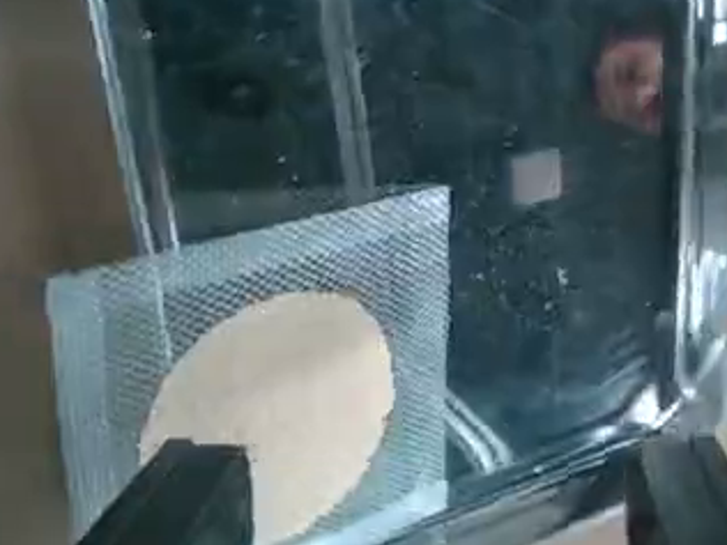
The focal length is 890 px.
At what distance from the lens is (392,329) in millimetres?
293

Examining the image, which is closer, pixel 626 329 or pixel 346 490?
pixel 346 490

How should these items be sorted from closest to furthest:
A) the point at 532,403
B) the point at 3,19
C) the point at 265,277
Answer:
the point at 3,19, the point at 265,277, the point at 532,403

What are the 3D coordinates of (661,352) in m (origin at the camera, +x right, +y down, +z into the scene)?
(0.119, 0.033, 0.348)

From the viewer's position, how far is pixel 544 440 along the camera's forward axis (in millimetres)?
344

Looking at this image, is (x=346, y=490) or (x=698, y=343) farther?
(x=698, y=343)

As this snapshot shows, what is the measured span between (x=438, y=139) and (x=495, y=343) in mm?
81

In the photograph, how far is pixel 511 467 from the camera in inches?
13.50

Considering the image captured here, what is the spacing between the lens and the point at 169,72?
9.60 inches

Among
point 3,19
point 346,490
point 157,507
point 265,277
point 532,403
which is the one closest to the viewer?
point 157,507

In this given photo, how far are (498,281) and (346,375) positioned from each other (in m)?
0.063

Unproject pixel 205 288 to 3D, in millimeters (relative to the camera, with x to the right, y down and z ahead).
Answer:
(-41, 4, 251)

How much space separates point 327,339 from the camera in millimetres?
279

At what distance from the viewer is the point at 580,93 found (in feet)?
0.951

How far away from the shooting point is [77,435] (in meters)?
0.244

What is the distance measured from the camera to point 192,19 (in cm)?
24.0

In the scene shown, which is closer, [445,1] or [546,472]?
[445,1]

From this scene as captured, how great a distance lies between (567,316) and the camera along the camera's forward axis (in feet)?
1.067

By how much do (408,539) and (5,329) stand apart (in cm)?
15.6

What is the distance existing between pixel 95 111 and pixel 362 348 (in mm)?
106

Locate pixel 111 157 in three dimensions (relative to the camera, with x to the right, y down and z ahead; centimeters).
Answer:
(-6.7, -3.1, 24.9)

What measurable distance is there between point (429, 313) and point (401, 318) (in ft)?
0.037

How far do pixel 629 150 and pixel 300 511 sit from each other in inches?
6.44
